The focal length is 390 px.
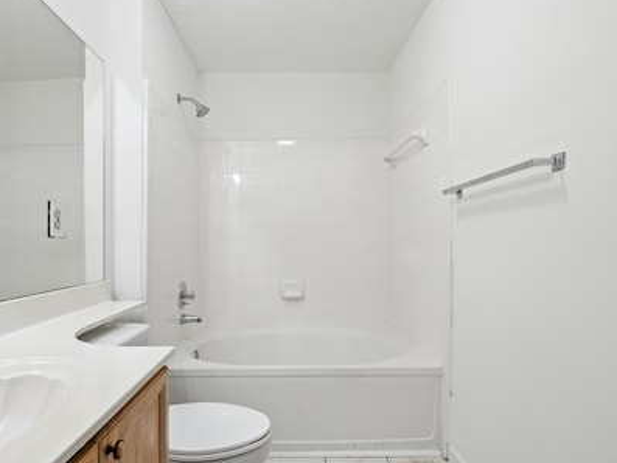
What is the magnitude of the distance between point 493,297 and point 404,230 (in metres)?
1.07

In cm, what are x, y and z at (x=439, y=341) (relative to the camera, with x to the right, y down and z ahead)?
(65, 56, 198)

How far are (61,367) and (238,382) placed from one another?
1186 mm

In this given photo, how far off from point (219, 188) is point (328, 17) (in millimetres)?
1325

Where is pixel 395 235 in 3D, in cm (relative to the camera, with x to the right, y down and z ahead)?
(59, 4, 274)

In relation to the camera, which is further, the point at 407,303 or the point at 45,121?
the point at 407,303

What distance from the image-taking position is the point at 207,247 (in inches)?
113

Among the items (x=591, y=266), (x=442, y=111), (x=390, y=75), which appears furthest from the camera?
(x=390, y=75)

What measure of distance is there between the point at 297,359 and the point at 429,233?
1294mm

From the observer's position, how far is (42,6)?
131 cm

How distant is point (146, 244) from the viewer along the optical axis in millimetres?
1779

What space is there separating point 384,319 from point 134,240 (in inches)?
73.0

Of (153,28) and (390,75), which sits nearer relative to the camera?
(153,28)

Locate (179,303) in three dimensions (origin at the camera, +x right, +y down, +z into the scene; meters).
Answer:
(-0.75, 0.43, 2.25)

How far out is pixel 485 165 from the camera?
1.59 m

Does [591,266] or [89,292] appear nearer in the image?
[591,266]

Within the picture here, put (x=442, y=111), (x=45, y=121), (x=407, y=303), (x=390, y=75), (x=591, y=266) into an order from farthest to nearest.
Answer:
(x=390, y=75)
(x=407, y=303)
(x=442, y=111)
(x=45, y=121)
(x=591, y=266)

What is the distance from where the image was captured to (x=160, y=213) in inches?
77.4

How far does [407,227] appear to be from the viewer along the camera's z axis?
8.16 feet

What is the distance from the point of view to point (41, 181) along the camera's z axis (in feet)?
4.20

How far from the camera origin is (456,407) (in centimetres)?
180

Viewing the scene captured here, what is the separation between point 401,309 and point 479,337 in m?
0.97

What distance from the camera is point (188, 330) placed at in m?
2.47
